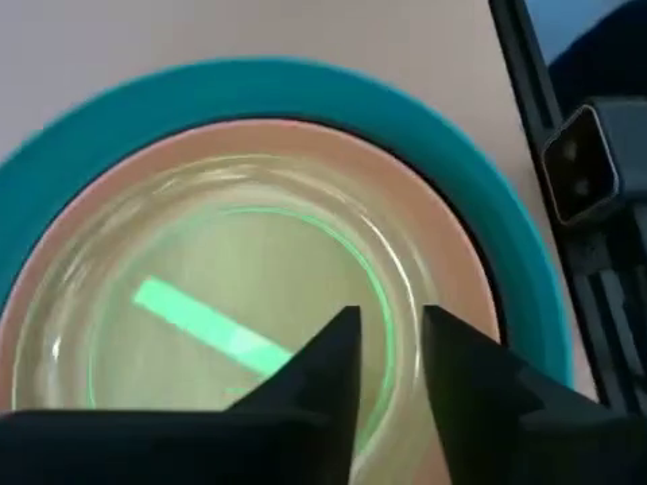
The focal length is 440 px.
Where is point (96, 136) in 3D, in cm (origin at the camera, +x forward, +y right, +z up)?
(20.1, -10.1, 4.7)

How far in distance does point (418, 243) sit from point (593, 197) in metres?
0.083

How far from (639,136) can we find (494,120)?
7.9cm

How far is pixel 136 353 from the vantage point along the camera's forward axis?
186 mm

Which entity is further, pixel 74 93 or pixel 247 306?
pixel 74 93

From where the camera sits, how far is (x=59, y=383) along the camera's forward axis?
18.2cm

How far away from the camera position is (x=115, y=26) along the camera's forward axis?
277 mm

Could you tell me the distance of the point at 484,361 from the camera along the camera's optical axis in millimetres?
73

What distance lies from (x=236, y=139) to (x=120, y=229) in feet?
0.206

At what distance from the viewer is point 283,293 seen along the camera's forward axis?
19.7 centimetres

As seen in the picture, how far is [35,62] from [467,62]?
10.17 inches

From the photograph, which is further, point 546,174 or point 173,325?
point 546,174

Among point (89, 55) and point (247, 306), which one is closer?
point (247, 306)

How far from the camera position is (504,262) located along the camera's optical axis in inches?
7.14

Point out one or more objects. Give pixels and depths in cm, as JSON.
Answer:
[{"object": "translucent neon-green plate", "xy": [217, 324], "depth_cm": 19.2}]

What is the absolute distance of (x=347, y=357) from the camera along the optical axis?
7.7 centimetres

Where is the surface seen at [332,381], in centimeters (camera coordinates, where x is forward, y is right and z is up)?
(6.7, 0.1, -2.1)

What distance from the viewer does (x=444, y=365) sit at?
0.084 m
